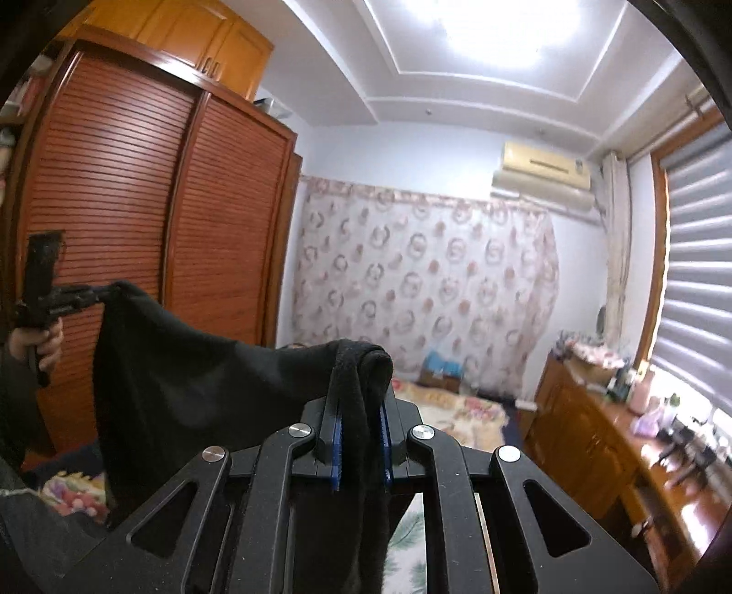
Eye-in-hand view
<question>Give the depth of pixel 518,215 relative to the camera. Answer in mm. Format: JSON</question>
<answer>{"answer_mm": 1888}</answer>
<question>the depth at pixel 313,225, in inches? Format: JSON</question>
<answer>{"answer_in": 97.3}</answer>
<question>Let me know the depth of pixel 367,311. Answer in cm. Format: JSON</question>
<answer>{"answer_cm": 240.0}</answer>
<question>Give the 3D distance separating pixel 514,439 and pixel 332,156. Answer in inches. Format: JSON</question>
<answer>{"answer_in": 102.9}</answer>
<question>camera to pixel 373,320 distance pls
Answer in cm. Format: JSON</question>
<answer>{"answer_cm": 239.0}</answer>
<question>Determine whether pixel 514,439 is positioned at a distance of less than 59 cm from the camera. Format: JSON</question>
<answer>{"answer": false}</answer>
